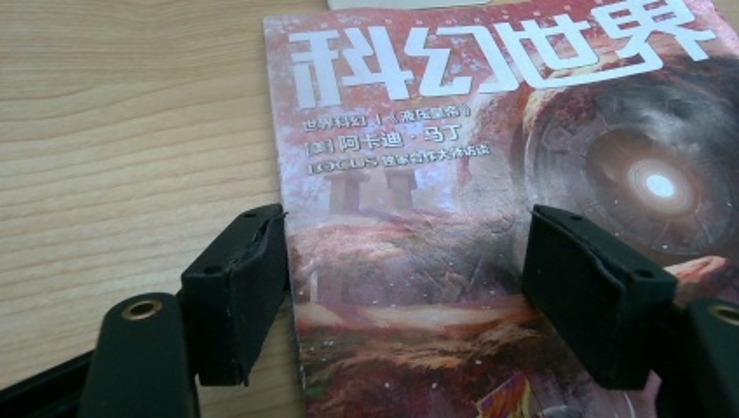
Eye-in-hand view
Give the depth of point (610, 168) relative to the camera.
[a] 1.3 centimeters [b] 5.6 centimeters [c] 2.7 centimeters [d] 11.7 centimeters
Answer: d
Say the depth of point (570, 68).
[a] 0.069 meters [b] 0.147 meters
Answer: b
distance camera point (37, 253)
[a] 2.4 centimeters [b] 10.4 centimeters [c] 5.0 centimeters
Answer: b
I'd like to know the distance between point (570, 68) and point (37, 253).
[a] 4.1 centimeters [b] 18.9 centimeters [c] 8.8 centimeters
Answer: b
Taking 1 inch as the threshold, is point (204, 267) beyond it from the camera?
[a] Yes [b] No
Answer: a
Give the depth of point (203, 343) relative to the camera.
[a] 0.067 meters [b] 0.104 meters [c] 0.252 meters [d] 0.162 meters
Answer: a
